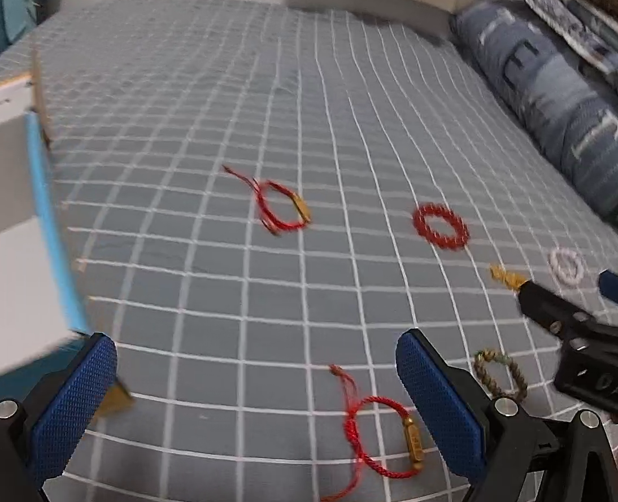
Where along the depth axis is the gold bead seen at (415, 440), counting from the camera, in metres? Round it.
The camera is 0.22 m from the gold bead seen at (415, 440).
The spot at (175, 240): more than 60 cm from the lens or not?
No
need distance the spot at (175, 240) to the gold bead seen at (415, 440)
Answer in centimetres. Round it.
roughly 27 cm
